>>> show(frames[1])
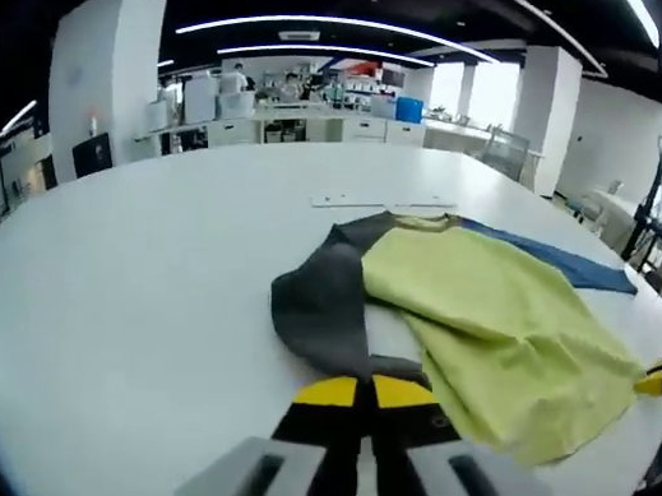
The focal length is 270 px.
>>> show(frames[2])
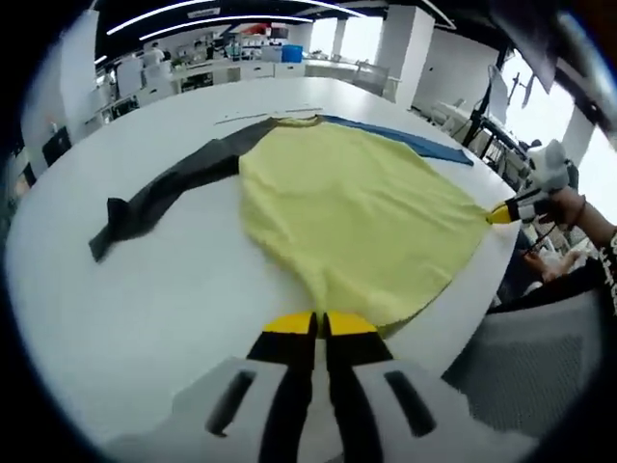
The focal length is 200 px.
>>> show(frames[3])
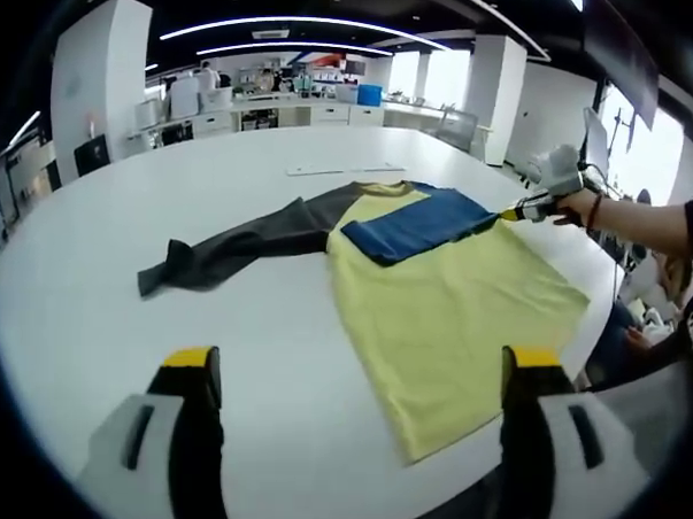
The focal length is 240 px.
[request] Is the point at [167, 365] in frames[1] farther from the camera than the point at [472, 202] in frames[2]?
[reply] No.
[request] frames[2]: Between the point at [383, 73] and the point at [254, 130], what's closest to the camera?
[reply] The point at [254, 130].
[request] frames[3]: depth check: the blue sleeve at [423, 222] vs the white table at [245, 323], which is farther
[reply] The blue sleeve.
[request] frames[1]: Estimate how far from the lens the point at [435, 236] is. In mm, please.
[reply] ~390mm.
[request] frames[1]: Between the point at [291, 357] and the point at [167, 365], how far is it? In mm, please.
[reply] ~117mm.
